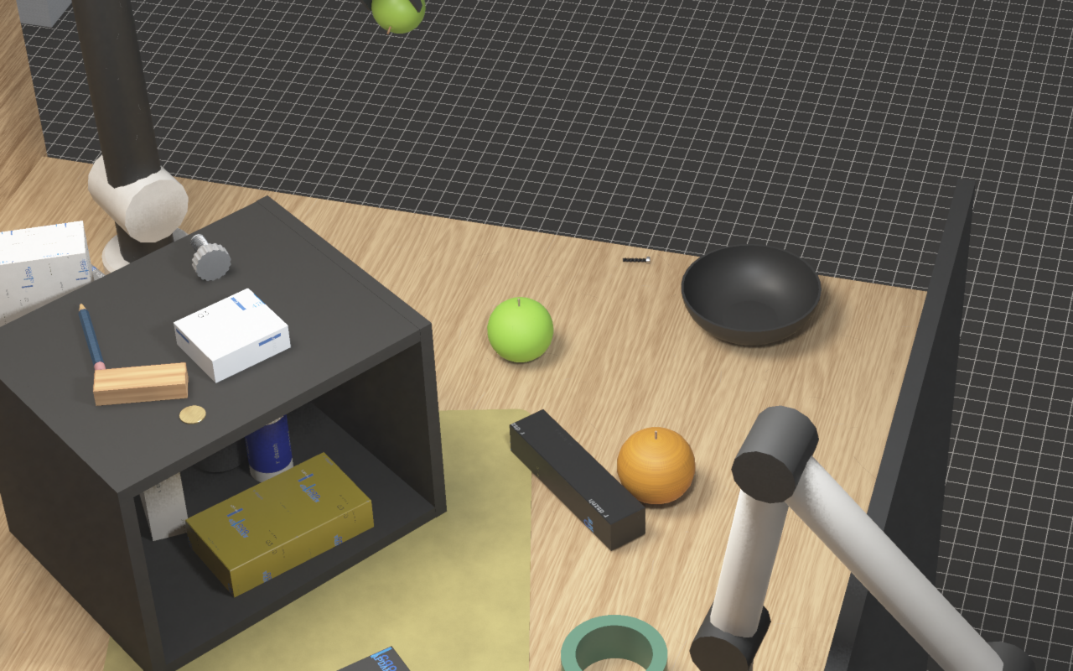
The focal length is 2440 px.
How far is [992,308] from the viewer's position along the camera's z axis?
13.455ft

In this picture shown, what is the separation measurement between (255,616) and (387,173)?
2.052 metres

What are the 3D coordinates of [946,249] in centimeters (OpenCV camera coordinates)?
(44.9, -9.4, 267.4)

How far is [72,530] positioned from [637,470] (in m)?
0.588

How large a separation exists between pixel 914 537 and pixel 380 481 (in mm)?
600

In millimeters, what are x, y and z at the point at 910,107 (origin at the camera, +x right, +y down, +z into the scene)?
(700, -426, 4558)

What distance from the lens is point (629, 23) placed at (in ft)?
15.796

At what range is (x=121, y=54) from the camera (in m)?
2.719

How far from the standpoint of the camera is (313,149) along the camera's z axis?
4.522 metres

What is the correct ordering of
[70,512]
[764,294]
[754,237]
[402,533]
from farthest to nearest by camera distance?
[754,237] > [764,294] > [402,533] > [70,512]

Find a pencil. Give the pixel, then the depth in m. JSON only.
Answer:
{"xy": [90, 338], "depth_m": 2.430}

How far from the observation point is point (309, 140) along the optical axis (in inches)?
178.94

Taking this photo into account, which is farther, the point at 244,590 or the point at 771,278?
the point at 771,278

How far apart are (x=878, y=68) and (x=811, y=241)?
0.562 m

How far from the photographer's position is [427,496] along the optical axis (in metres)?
2.597

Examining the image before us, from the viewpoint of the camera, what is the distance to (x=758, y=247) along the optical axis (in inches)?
113.00

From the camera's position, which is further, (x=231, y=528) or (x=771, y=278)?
(x=771, y=278)

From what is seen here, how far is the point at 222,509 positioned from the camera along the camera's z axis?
2548 millimetres
